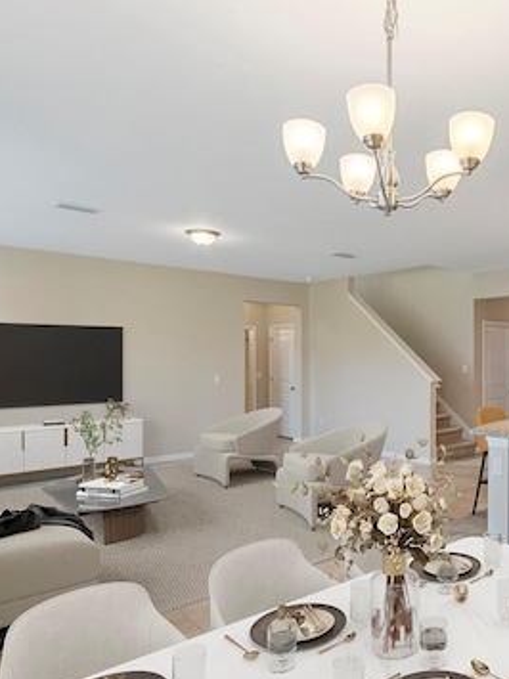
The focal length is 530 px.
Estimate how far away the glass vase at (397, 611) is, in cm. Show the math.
Endpoints: (394, 551), (394, 659)
True size ≈ 29.7 cm
Apparent size = 659 - 551 = 108 px
Distance = focal length · true size / apparent size = 530 · 29.7 / 108 = 145.8 cm
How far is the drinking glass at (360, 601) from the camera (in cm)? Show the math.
Endpoints: (360, 575), (360, 628)
True size ≈ 16.1 cm
Apparent size = 628 - 575 = 53 px
Distance = focal length · true size / apparent size = 530 · 16.1 / 53 = 161.0 cm
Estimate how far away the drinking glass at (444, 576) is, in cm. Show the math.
Endpoints: (439, 553), (455, 593)
True size ≈ 14.4 cm
Apparent size = √((455 - 439)² + (593 - 553)²) = 43 px
Distance = focal length · true size / apparent size = 530 · 14.4 / 43 = 177.5 cm
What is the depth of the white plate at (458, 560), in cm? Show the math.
Endpoints: (420, 567), (480, 566)
True size ≈ 21.9 cm
Apparent size = √((480 - 420)² + (567 - 566)²) = 60 px
Distance = focal length · true size / apparent size = 530 · 21.9 / 60 = 193.4 cm
